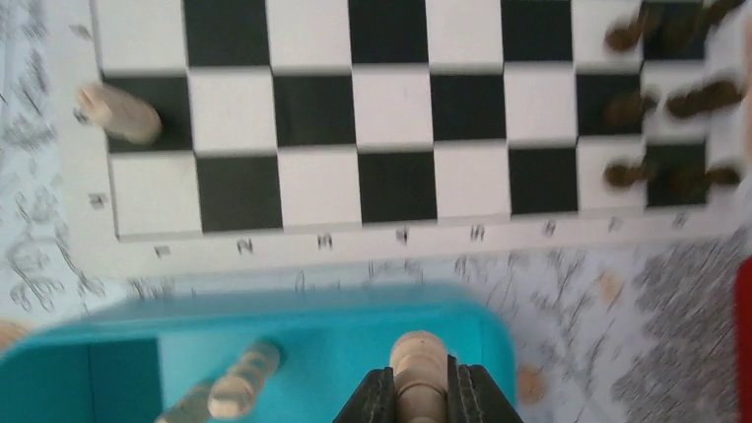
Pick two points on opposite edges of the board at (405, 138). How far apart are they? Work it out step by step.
Real span ≈ 33.6 cm
Endpoints: (58, 138), (738, 138)
Span in the image = 738 − 58 = 680 px
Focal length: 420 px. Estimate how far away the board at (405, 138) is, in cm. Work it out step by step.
Distance = focal length × real span / span in the image = 420 × 33.6 / 680 = 20.8 cm
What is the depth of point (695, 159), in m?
0.225
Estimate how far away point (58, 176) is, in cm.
18.9
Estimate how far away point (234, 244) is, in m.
0.198
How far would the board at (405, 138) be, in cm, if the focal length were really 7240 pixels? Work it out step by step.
Distance = focal length × real span / span in the image = 7240 × 33.6 / 680 = 357.7 cm
